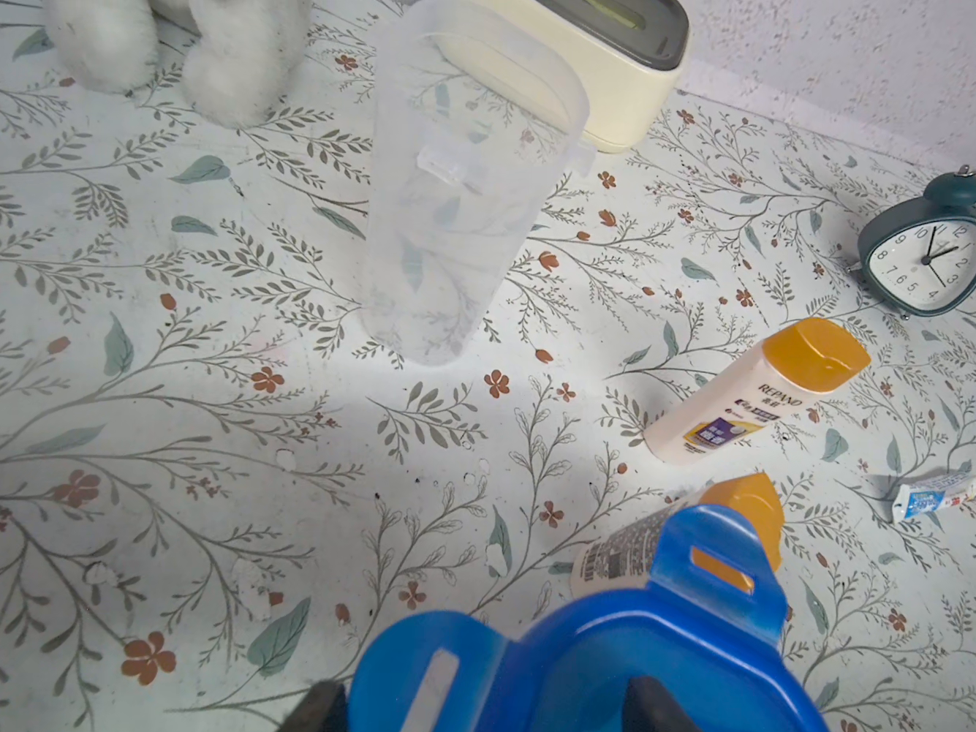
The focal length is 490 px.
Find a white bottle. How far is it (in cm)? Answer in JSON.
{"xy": [811, 357], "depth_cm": 21.3}
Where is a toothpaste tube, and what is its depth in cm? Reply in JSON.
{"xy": [937, 492], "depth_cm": 34.5}
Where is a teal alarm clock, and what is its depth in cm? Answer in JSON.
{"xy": [928, 245], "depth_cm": 40.3}
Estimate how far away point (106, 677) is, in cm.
19.0
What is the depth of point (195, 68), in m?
0.28
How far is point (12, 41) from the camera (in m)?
0.28
